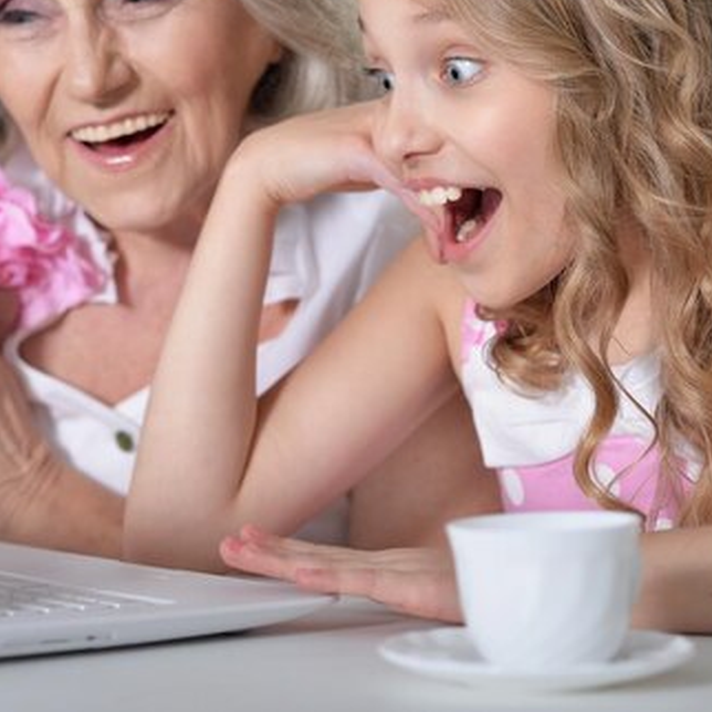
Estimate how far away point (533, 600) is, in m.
1.096
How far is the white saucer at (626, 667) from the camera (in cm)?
111.0
